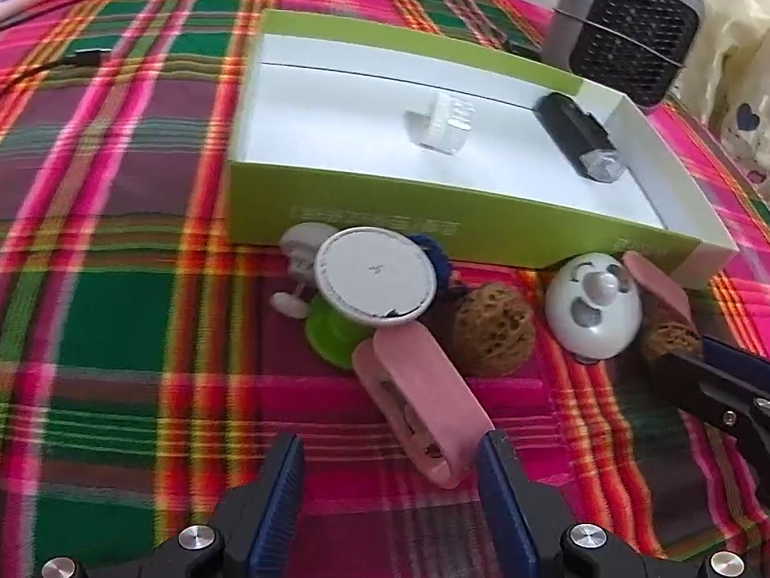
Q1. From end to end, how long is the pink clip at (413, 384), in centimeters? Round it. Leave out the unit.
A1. 4

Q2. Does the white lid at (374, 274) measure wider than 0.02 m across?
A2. Yes.

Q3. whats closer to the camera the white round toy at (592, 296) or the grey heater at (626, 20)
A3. white round toy

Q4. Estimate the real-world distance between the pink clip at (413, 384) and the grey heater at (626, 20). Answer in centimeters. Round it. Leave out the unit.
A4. 33

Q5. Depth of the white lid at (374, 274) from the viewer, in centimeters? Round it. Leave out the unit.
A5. 13

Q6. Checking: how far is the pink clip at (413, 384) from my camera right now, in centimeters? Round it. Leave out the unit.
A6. 12

